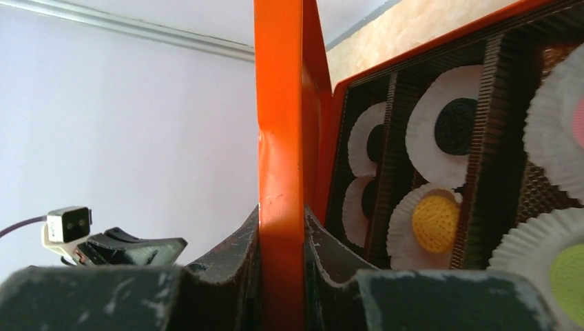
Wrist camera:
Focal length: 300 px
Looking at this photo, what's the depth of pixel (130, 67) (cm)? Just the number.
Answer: 68.5
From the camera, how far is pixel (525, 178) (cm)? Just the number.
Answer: 18.9
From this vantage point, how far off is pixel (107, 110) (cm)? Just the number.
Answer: 68.1
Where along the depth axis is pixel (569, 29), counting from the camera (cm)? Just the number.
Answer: 16.9
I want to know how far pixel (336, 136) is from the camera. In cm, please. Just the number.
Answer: 38.8
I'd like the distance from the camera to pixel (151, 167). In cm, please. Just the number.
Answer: 72.1
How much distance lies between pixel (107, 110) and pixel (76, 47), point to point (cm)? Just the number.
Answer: 14.6
